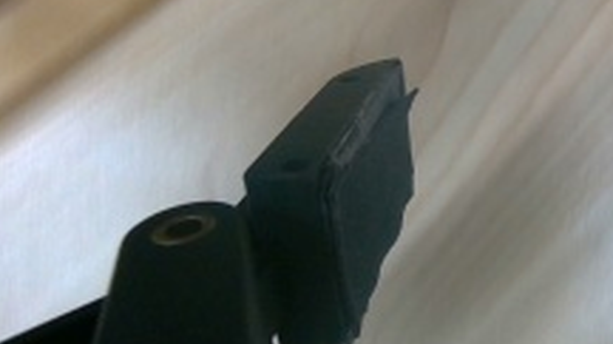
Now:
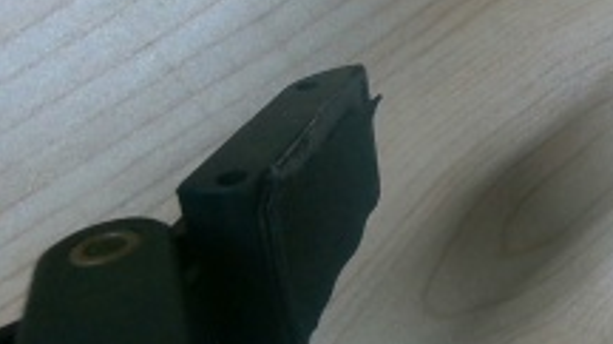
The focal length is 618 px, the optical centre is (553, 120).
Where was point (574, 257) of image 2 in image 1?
out of view
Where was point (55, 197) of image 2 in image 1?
out of view
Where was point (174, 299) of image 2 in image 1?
on the gripper
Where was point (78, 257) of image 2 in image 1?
on the gripper
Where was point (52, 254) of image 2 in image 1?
on the gripper
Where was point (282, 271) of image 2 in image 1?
on the gripper
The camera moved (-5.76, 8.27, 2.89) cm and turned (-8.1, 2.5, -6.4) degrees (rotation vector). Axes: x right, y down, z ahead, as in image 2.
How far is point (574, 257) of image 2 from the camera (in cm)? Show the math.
Same point in image 1: out of view, so can't triangulate
Estimated depth ≈ 14.2 cm
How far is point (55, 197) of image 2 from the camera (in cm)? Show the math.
Same point in image 1: out of view, so can't triangulate
Estimated depth ≈ 12.8 cm
